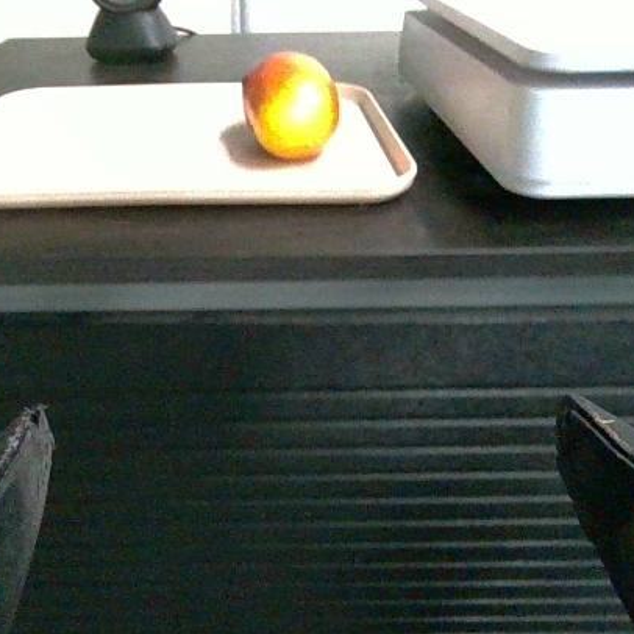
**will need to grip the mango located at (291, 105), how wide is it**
6.1cm

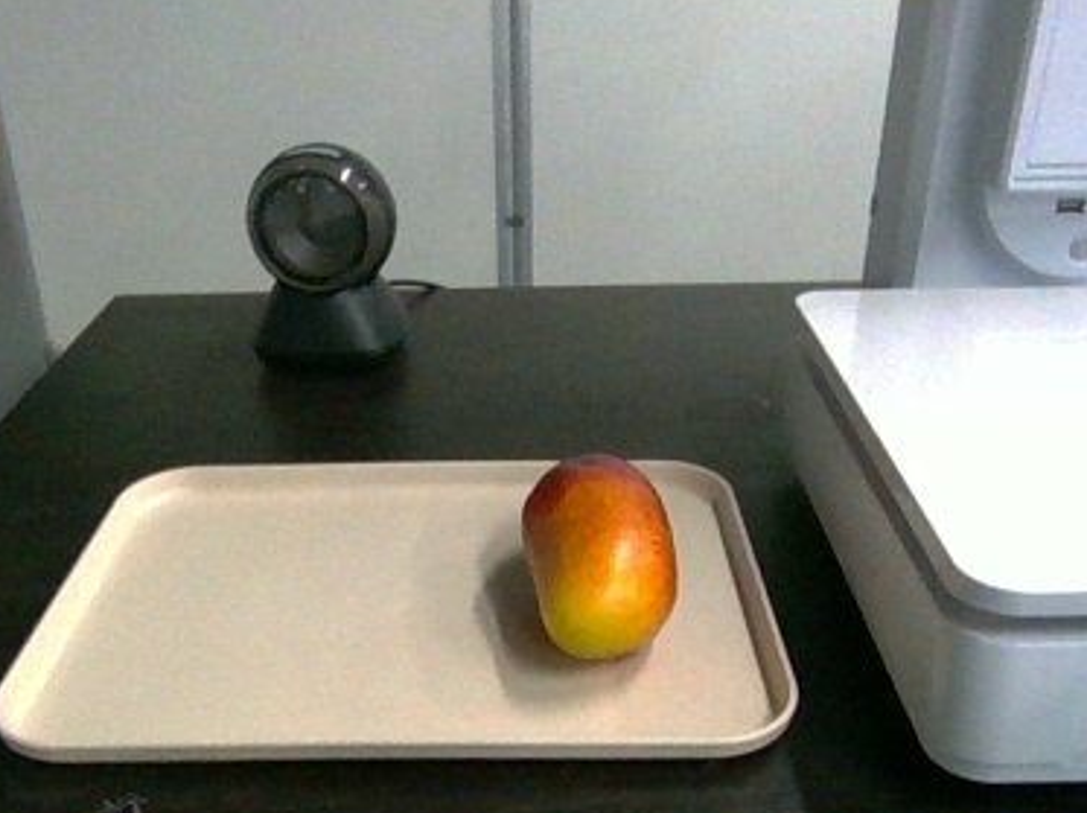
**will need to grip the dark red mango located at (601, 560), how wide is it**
5.8cm

